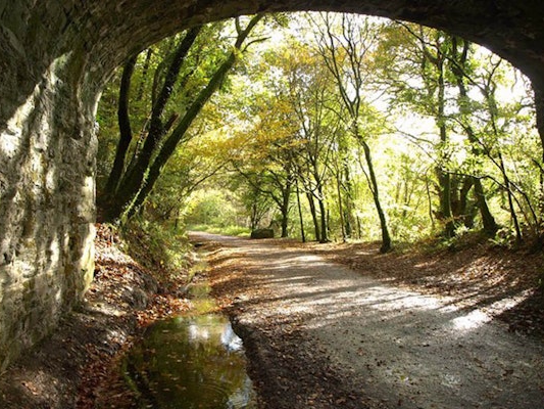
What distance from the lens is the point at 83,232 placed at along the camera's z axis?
231 inches

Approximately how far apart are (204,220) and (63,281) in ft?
159

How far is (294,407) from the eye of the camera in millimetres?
3740

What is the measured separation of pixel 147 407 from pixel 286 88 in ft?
65.8

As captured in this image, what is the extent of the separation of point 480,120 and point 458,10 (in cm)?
574

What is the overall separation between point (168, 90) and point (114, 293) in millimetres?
5399

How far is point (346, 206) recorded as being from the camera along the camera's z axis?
2551 centimetres

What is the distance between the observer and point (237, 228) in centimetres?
4186

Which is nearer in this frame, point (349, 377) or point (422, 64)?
point (349, 377)

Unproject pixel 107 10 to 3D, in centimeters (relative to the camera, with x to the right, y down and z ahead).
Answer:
(-190, -224, 455)

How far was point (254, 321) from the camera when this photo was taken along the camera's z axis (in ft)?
21.8

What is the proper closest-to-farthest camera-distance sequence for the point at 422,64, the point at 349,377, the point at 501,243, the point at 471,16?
the point at 349,377 < the point at 471,16 < the point at 501,243 < the point at 422,64

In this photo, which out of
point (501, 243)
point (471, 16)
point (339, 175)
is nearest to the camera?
point (471, 16)

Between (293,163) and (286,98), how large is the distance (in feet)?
14.8

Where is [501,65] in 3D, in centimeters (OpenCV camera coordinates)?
(657, -396, 1113)

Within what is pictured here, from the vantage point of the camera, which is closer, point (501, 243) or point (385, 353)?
point (385, 353)

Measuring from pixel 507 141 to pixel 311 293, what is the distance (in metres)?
6.29

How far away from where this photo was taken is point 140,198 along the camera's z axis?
1041 centimetres

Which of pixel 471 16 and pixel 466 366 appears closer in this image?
pixel 466 366

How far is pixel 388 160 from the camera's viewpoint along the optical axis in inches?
1002

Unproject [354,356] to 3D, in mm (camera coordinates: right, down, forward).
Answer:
(1042, 1909, 4922)

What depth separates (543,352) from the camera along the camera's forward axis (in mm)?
4766

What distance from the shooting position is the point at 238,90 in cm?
1501
